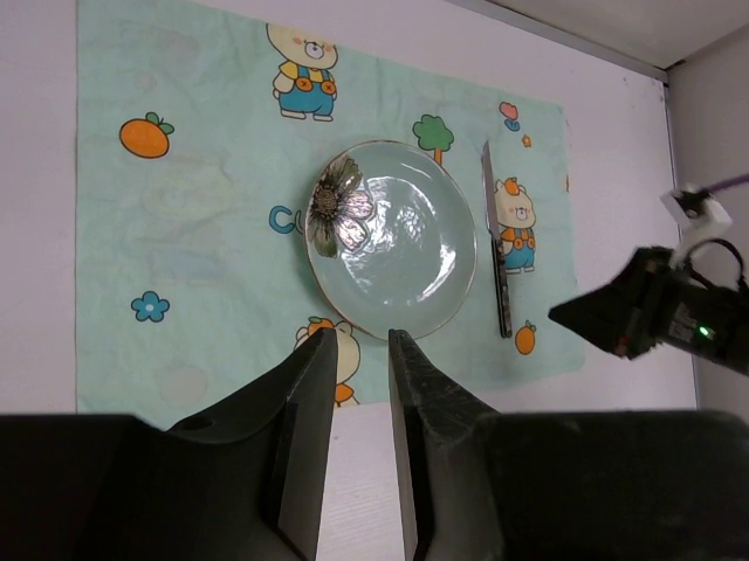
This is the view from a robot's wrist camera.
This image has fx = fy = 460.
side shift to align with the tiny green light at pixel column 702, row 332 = Right: 26.2 centimeters
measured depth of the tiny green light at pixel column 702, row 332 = 35.7 centimeters
